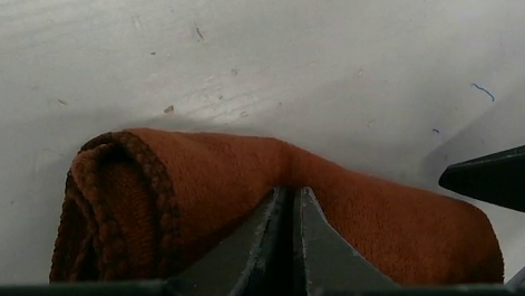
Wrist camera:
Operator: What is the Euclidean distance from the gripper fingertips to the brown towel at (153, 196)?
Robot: That's about 0.052 metres.
